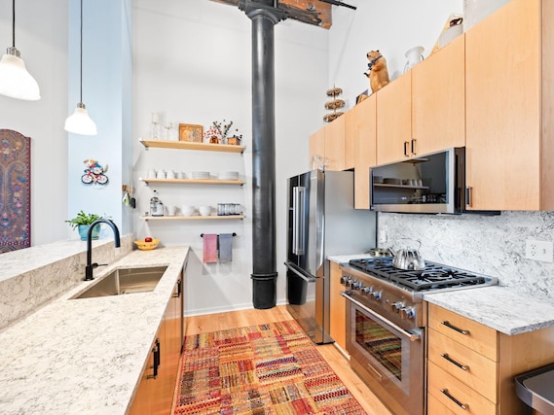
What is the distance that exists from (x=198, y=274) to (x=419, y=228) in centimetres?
258

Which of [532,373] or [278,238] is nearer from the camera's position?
[532,373]

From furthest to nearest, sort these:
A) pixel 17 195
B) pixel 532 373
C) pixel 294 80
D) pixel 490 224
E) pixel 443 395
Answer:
1. pixel 294 80
2. pixel 17 195
3. pixel 490 224
4. pixel 443 395
5. pixel 532 373

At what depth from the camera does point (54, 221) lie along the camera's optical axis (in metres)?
2.99

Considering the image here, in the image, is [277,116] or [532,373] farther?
[277,116]

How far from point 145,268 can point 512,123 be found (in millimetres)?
2628

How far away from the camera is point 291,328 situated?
9.45ft

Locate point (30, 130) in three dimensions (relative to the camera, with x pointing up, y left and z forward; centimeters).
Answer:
(87, 280, 295)

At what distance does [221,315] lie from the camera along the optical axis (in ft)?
10.7

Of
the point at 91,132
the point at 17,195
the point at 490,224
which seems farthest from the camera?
the point at 17,195

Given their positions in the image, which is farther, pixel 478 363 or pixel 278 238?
pixel 278 238

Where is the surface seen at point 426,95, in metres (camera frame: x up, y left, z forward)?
(0.76, -1.01, 1.75)

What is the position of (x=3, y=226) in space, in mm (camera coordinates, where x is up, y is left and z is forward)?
(-213, 2971, 2820)

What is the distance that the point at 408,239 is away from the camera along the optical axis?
2.38 m

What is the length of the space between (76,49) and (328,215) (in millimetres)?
2974

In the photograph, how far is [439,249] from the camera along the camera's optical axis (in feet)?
6.81

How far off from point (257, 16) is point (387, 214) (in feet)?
9.26

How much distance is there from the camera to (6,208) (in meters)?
2.82

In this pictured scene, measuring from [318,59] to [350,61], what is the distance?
2.02 feet

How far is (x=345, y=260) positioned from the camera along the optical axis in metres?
2.30

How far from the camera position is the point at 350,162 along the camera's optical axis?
2.64 m

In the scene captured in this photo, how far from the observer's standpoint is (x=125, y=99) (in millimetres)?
2723

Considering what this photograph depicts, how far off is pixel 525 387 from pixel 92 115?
3.64 metres
